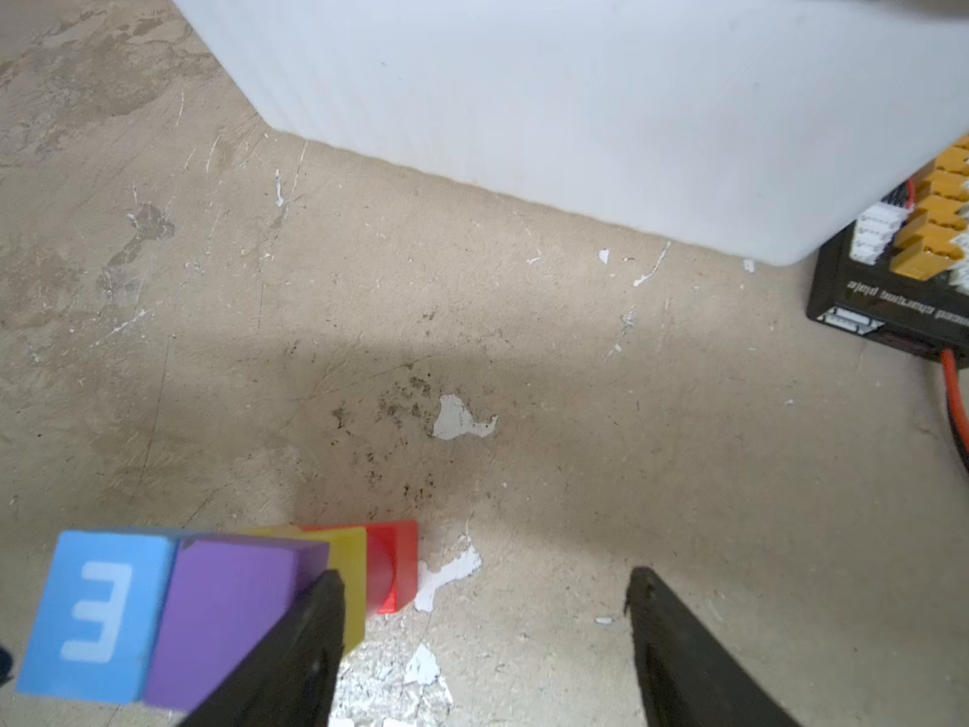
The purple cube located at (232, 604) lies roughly 53 millimeters from the fingertips.
